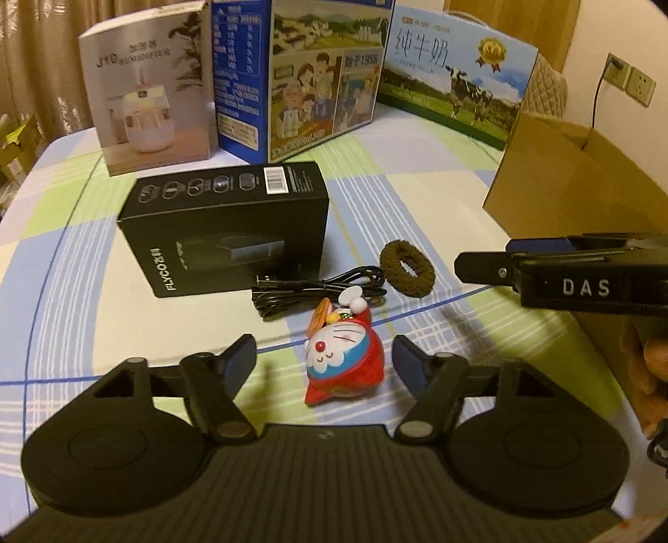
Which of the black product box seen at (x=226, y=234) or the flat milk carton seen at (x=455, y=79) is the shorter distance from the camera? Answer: the black product box
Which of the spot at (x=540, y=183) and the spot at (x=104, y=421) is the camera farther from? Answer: the spot at (x=540, y=183)
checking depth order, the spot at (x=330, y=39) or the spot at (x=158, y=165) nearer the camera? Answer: the spot at (x=330, y=39)
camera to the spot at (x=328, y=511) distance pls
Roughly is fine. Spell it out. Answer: thirty-nine millimetres
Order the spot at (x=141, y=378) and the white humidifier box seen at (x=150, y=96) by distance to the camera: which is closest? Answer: the spot at (x=141, y=378)
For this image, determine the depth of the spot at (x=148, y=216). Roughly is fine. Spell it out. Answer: one hundred fifty-five millimetres
